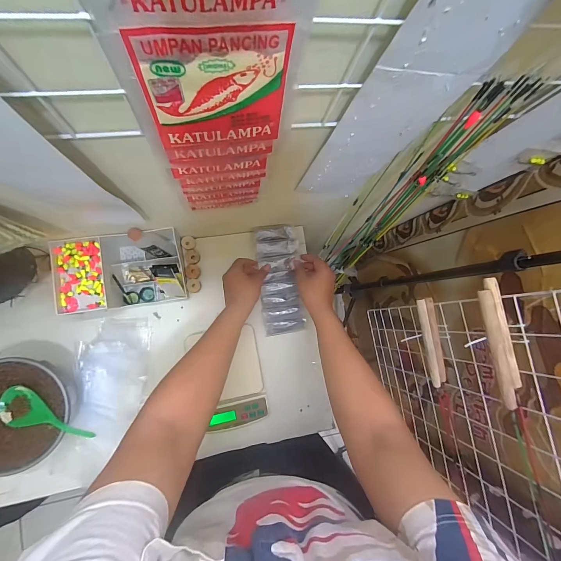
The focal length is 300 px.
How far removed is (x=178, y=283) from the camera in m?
0.633

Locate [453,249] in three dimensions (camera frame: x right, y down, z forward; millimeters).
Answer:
(422, -75, 725)

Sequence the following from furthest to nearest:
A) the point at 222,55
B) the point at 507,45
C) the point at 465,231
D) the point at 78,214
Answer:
1. the point at 465,231
2. the point at 78,214
3. the point at 507,45
4. the point at 222,55

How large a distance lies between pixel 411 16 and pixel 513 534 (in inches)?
30.64

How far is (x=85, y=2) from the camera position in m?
0.148

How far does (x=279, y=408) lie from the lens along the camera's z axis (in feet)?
2.280

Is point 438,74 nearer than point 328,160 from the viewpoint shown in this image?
Yes

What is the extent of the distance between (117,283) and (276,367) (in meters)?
0.400

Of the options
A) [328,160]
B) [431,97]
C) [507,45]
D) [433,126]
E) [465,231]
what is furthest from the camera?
[465,231]

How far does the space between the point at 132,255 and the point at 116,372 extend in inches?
10.15

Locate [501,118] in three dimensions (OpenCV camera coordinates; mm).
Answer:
(238, -174, 320)

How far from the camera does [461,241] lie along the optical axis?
686 millimetres

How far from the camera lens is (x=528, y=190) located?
0.526 meters

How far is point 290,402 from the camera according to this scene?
704mm

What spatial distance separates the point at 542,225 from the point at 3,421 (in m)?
1.034

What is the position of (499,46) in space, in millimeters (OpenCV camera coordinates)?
(162, -173, 220)

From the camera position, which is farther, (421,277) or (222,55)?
(421,277)

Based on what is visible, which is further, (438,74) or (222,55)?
(438,74)

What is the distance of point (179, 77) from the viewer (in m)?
0.196

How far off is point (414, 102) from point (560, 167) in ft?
1.282

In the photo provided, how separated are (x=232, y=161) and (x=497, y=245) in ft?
1.890

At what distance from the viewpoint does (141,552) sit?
0.787 ft

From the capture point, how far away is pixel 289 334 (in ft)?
2.356
